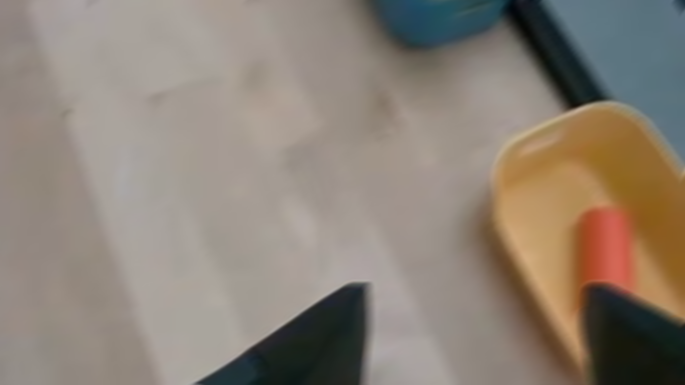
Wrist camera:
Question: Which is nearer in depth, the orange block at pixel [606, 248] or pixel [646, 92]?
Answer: The orange block at pixel [606, 248] and pixel [646, 92] differ in depth, and the closer of them is the orange block at pixel [606, 248].

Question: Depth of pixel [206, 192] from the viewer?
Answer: The scene depth at pixel [206, 192] is 34.1 centimeters.

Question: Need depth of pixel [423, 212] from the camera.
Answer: Looking through the camera, pixel [423, 212] is about 33.7 centimeters away.

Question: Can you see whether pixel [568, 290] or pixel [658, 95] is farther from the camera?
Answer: Of the two, pixel [568, 290] and pixel [658, 95], the farther is pixel [658, 95].

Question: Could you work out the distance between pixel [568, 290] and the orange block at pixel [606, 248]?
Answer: The distance separating pixel [568, 290] and the orange block at pixel [606, 248] is roughly 3.4 centimeters.

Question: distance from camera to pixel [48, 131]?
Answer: The depth of pixel [48, 131] is 35.5 centimeters.

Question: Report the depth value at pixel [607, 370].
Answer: In camera coordinates, pixel [607, 370] has a depth of 8.7 centimeters.

